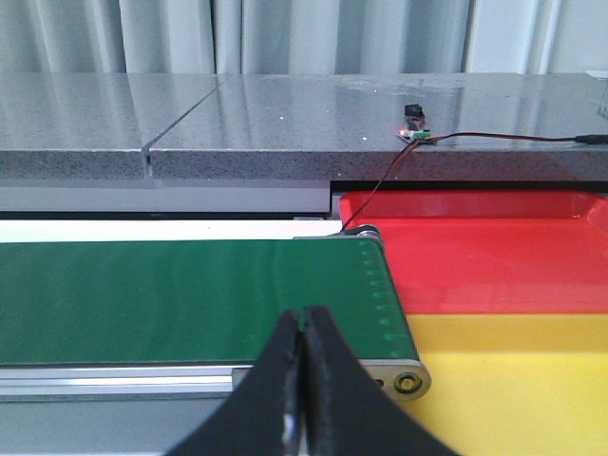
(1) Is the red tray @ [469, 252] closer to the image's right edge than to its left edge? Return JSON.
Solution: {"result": "yes"}
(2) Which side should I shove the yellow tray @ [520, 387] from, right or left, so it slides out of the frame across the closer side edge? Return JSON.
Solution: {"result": "left"}
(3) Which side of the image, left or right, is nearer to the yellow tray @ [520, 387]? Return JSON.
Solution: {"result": "right"}
